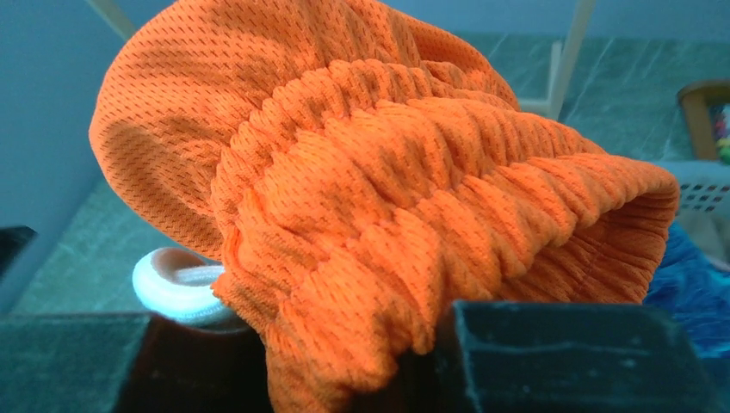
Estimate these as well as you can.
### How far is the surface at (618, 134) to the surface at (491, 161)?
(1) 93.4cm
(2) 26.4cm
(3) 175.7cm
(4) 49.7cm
(4) 49.7cm

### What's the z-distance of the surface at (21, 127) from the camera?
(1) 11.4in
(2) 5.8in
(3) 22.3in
(3) 22.3in

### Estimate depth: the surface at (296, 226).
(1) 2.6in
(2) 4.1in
(1) 2.6in

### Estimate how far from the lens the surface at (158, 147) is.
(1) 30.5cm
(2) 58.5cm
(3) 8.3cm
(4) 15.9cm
(3) 8.3cm

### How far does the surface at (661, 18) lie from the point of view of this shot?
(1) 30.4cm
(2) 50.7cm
(2) 50.7cm

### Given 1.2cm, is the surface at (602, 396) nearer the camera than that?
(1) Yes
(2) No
(2) No

